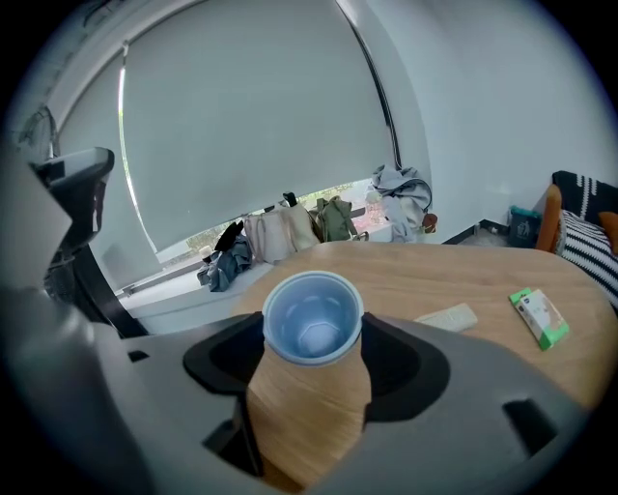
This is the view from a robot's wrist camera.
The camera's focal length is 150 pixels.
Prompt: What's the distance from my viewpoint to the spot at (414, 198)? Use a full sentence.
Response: The z-distance from the camera to the spot at (414, 198) is 62.2 cm.

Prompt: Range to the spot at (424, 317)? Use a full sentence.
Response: Measured from the camera, the spot at (424, 317) is 18.5 cm away.

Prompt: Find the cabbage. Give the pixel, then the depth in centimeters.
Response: I can't find the cabbage in this picture.

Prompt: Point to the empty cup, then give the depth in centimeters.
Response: (311, 317), 10.7 cm

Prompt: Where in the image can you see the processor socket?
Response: I'd need a view that shows the processor socket, and this one doesn't.

